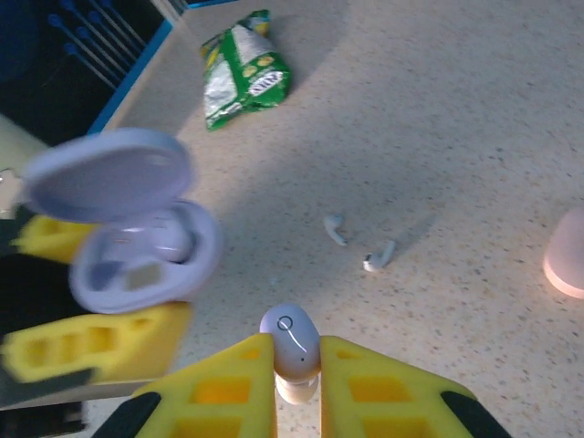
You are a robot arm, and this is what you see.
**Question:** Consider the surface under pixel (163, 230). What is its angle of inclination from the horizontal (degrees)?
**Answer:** approximately 2°

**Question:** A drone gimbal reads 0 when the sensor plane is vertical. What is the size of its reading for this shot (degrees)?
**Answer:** approximately 52°

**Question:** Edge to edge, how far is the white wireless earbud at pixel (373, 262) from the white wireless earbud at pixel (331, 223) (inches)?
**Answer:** approximately 1.1 inches

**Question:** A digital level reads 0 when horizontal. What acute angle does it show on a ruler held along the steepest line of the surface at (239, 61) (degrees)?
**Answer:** approximately 24°

